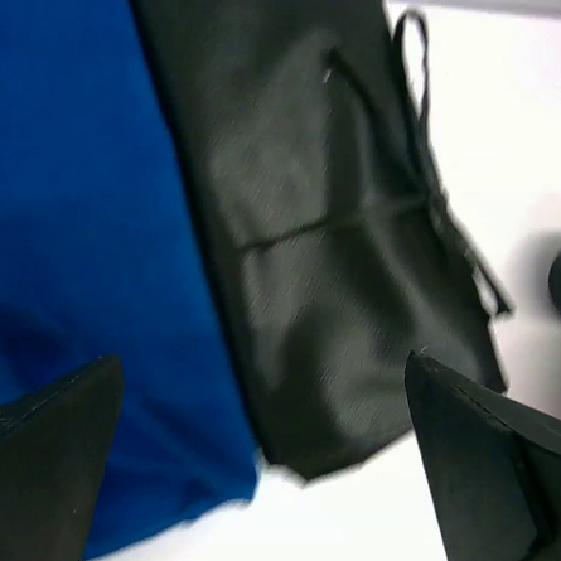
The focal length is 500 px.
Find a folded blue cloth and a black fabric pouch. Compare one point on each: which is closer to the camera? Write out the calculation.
Folded blue cloth: pixel (29, 189), depth ≈ 19.9 cm
Black fabric pouch: pixel (330, 252), depth ≈ 22.3 cm
Depths: 19.9 < 22.3
Closer: folded blue cloth
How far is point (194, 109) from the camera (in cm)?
21.1
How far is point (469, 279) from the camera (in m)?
0.241
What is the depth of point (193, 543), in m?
0.234
